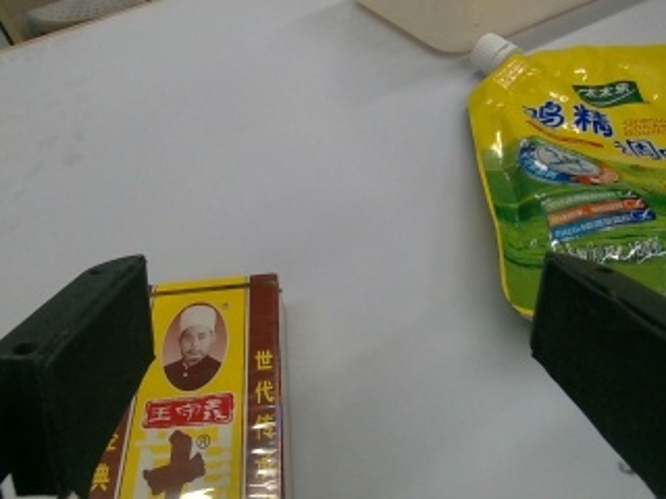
What's the depth of the box at pixel (209, 416) in this frame in cm? Just the number.
13.6
Does the spot at (225, 298) sit beyond the 10 cm mark from the camera?
Yes
Estimate depth: the spot at (627, 319). Answer in cm. Just the number.
7.0
Looking at this photo, what's the depth of the spot at (9, 77) in cm? Just the number.
31.8
Please tell me the depth of the spot at (615, 77) as seen from the camera. Answer in cm. Just the number.
26.2
Assess if the spot at (621, 19) is at a larger distance from the camera than the spot at (352, 396).
Yes
Judging from the image, how far is the spot at (621, 19) from the box at pixel (209, 416) in cm? Just the number.
36.0
distance camera the spot at (140, 84)
Answer in cm. Just the number.
30.3
